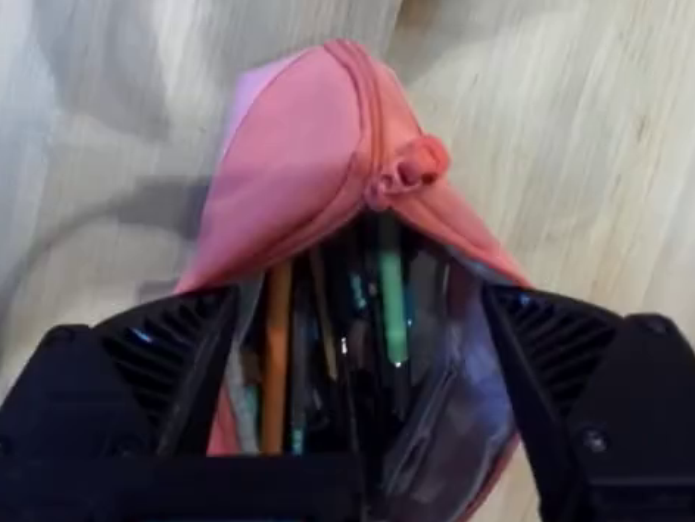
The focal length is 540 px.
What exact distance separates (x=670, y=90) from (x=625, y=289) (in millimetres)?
111

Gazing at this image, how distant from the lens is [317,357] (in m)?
0.26

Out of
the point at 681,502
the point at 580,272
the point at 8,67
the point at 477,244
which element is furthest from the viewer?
the point at 580,272

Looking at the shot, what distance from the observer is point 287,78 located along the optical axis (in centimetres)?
22.1

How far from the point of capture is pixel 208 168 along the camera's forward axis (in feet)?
0.85

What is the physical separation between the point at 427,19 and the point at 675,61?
13.9 centimetres

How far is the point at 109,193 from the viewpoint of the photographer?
25.3 centimetres

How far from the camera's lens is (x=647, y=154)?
0.29 metres

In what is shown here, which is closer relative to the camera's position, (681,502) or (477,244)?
(681,502)

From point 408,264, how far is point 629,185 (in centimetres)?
14.6

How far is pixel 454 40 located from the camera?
10.47 inches

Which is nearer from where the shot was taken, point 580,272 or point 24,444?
point 24,444

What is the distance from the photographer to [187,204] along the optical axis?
0.26 metres

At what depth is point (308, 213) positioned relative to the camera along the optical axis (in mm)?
201

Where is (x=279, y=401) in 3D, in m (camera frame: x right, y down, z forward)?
(-0.032, 0.065, 0.250)

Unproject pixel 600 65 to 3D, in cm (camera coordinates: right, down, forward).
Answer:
(13.3, -10.3, 28.0)

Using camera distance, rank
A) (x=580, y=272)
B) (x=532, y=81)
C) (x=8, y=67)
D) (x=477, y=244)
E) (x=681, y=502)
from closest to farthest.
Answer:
(x=681, y=502)
(x=477, y=244)
(x=8, y=67)
(x=532, y=81)
(x=580, y=272)

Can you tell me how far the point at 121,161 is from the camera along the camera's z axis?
0.825ft

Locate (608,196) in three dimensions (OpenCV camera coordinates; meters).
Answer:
(0.143, -0.035, 0.293)

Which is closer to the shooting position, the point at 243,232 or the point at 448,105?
the point at 243,232

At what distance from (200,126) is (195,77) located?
0.073 feet

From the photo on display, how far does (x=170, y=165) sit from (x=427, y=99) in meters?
0.13

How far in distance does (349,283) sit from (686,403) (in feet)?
0.49
